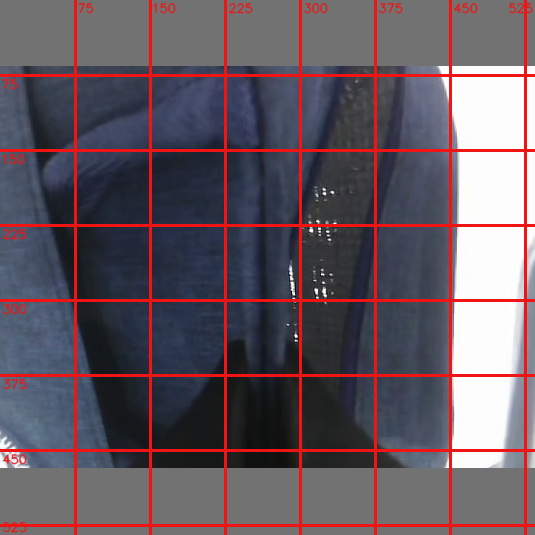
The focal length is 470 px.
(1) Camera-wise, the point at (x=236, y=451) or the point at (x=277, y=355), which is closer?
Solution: The point at (x=236, y=451)
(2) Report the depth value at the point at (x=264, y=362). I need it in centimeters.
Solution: Around 10.5cm
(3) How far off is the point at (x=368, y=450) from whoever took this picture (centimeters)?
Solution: Around 7.4cm
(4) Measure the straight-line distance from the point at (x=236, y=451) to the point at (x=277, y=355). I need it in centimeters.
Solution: Around 3.2cm
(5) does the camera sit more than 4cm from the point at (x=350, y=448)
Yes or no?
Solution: Yes
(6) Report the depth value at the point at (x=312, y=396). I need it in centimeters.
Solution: Around 9.1cm
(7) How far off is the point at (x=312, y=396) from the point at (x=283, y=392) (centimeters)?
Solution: Around 0.6cm
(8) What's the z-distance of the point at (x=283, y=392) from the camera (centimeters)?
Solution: Around 9.3cm
